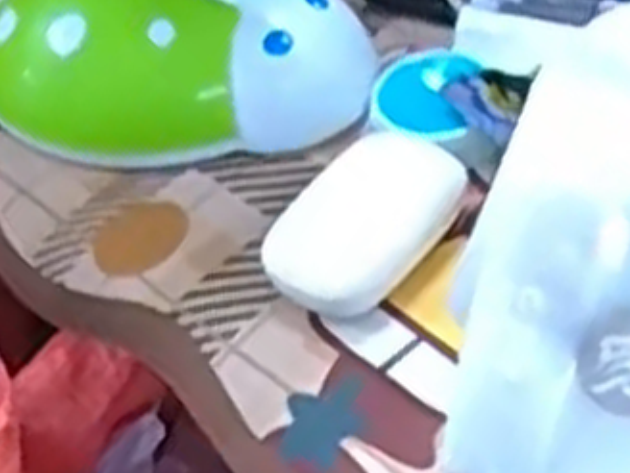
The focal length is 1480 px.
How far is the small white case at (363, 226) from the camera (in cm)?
61.4
